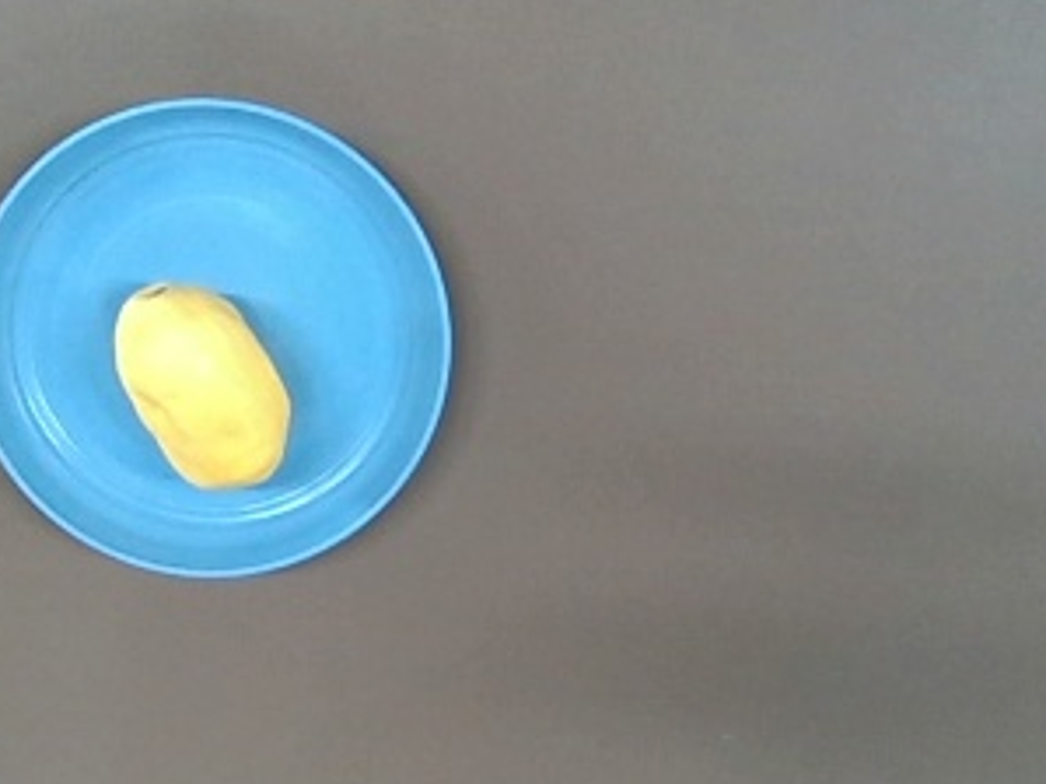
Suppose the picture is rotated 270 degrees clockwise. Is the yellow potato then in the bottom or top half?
bottom
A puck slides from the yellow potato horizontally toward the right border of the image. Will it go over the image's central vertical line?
yes
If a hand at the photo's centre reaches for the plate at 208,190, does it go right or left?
left
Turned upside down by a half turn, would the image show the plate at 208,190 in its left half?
no
